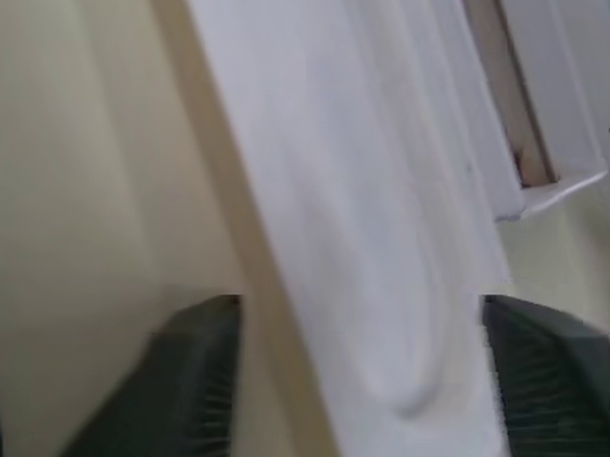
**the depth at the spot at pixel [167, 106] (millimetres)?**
107mm

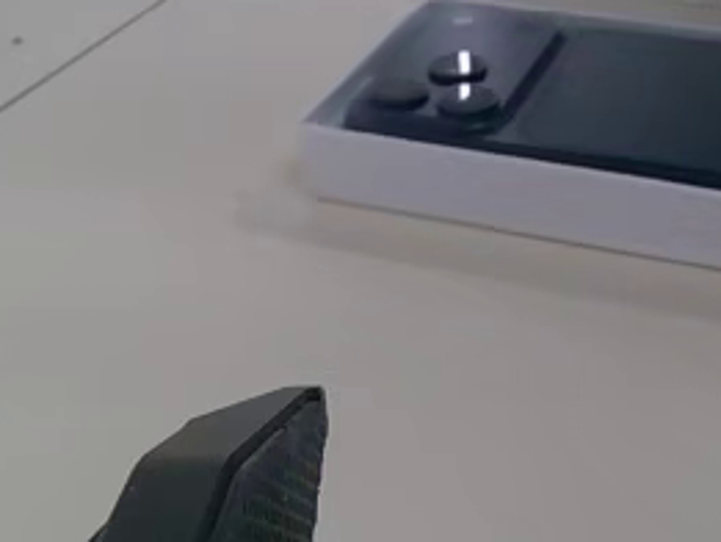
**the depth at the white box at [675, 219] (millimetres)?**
247mm

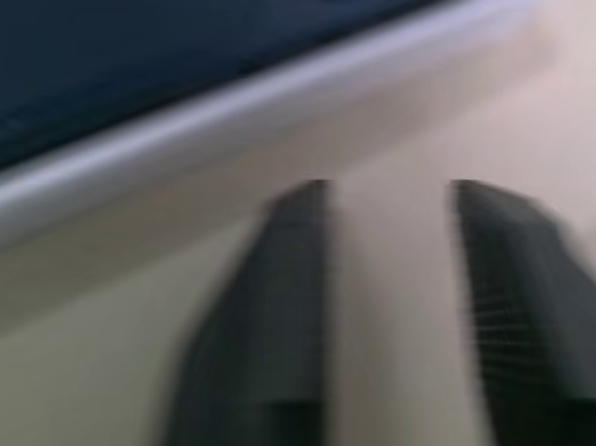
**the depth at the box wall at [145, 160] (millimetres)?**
92mm

